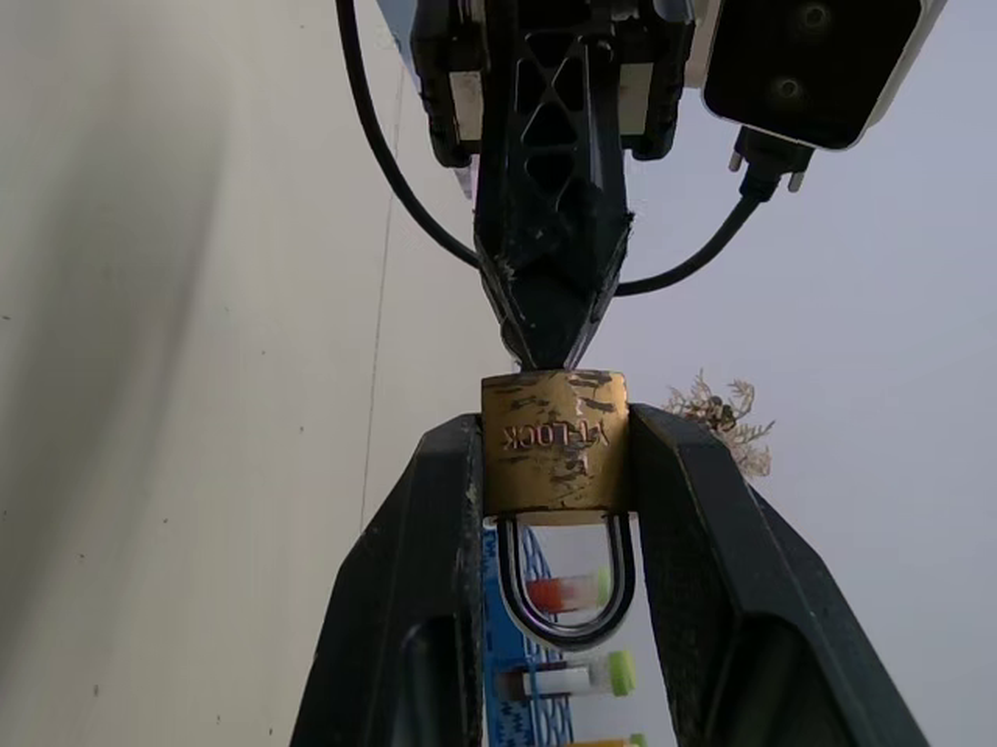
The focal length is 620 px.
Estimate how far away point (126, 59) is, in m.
0.270
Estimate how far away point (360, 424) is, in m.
0.394
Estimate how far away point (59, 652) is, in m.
0.179
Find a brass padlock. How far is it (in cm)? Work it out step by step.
Position in the image: (556, 444)
Edge pixels: (555, 372), (555, 523)
Size in pixels = 523 − 372 = 151 px
Real size ≈ 2.4 cm
Distance from the camera = focal length × real size / size in pixels = 620 × 2.4 / 151 = 9.9 cm
